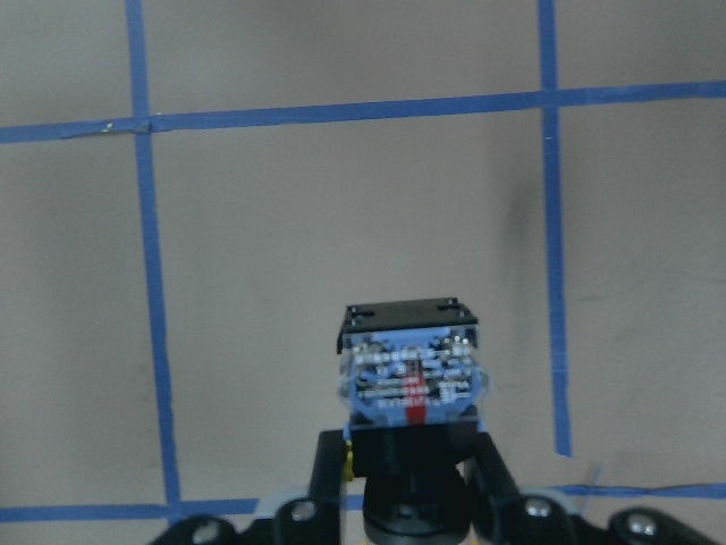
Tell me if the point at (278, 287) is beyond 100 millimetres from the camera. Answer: Yes
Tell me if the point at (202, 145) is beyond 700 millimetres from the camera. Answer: No
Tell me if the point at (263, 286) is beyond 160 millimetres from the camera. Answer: Yes
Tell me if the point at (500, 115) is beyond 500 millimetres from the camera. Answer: No
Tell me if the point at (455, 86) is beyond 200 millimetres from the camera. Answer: Yes
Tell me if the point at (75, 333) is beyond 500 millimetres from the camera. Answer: No
